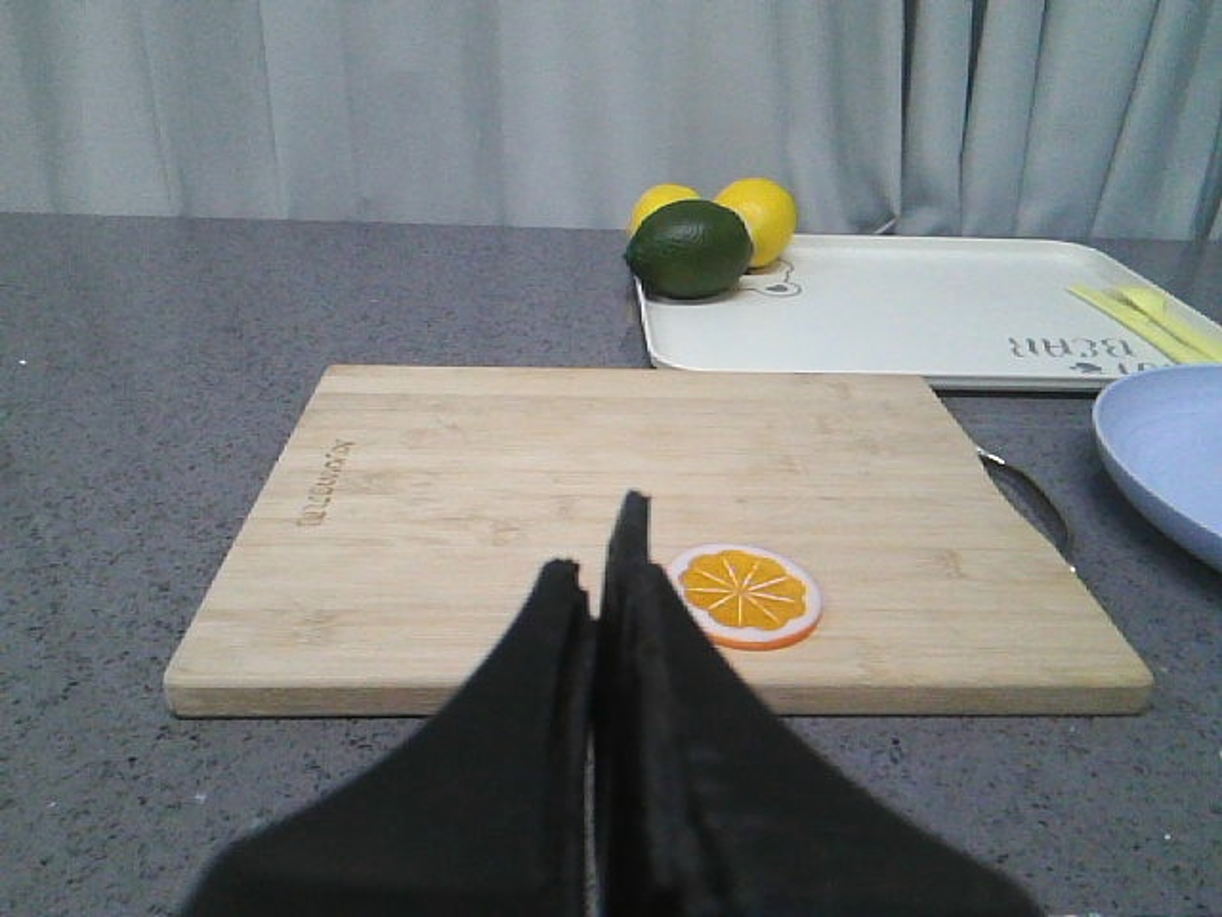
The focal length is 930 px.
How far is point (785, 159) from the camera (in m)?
0.812
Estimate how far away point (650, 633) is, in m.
0.097
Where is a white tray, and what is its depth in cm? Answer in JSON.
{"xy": [965, 314], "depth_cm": 65.6}
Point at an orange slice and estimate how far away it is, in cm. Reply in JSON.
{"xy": [749, 597], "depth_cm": 34.3}
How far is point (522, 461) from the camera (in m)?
0.431
